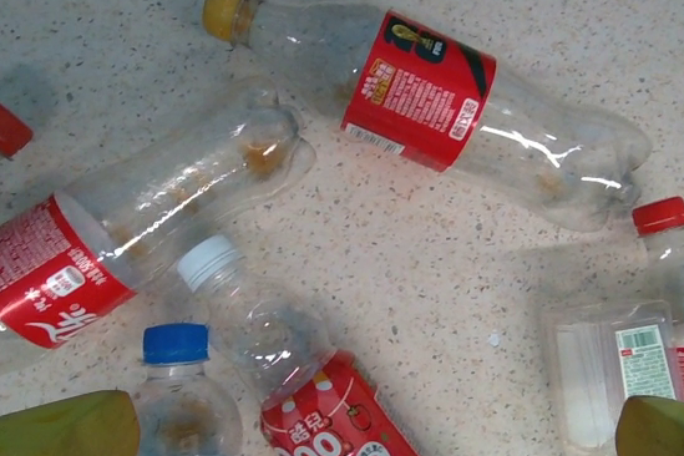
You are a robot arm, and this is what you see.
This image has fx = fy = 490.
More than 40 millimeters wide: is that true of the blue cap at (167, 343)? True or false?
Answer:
false
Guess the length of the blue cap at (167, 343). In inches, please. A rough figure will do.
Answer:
It's 1 inch long.
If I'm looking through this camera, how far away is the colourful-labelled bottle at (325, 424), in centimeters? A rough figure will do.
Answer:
It's 22 centimeters away.
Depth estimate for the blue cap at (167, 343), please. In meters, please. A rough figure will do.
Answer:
That's 0.23 meters.
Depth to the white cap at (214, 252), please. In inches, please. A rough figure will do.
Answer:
It's about 9 inches away.
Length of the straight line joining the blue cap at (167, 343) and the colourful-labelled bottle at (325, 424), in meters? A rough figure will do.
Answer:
Somewhere around 0.08 meters.
